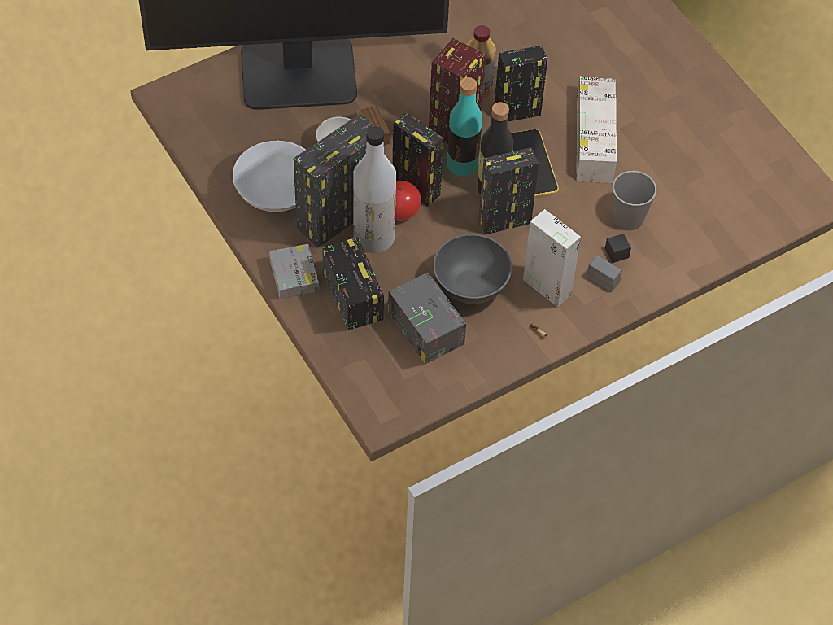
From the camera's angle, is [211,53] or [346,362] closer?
[346,362]

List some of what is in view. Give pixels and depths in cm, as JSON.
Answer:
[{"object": "block", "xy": [604, 273], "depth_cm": 342.7}]

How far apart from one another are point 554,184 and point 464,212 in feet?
0.594

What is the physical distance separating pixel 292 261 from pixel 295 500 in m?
0.754

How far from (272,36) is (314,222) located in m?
0.417

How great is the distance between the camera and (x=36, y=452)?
4061 millimetres

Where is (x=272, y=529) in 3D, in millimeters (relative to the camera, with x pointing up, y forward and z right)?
(-453, 3972, -302)

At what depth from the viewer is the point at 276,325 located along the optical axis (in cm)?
425.6

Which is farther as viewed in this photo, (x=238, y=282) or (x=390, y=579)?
(x=238, y=282)

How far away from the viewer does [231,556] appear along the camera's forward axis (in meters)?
3.936

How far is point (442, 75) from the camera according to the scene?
11.436 ft

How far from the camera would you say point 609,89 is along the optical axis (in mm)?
3636

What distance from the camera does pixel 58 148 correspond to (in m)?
4.521

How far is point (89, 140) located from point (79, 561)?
1115mm

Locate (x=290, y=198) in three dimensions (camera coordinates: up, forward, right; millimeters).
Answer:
(214, 3550, -235)

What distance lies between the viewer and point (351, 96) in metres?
3.684

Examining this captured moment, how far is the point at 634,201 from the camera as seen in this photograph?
139.63 inches

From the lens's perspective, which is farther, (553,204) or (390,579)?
(390,579)
